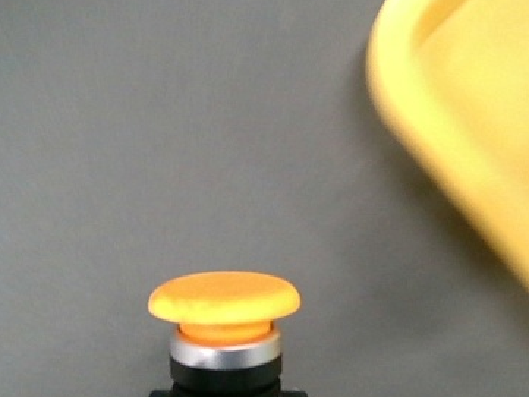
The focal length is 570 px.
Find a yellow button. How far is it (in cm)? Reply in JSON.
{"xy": [222, 309], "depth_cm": 13.8}
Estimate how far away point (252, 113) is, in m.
0.249
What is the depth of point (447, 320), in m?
0.265
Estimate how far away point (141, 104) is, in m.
0.250
